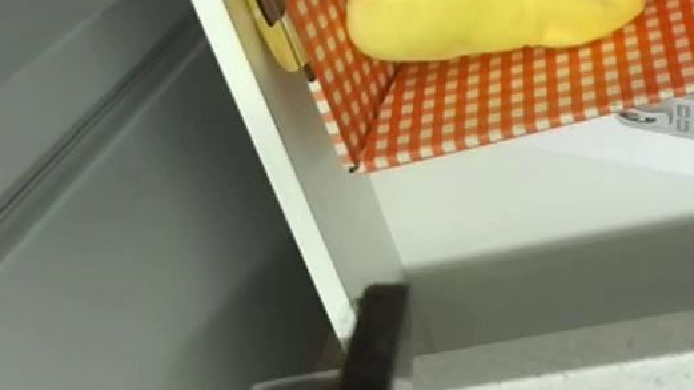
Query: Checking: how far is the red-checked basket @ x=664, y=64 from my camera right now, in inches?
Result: 15.8 inches
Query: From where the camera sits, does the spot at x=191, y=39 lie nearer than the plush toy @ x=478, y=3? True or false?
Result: false
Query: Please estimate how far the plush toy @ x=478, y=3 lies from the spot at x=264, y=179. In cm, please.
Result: 31.1 centimetres
